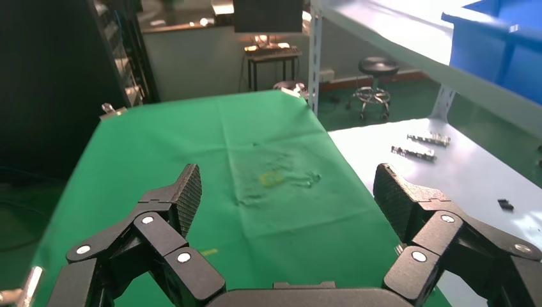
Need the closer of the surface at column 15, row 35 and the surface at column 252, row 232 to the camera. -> the surface at column 252, row 232
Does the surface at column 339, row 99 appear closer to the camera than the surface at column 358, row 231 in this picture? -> no
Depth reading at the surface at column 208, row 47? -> 272 cm
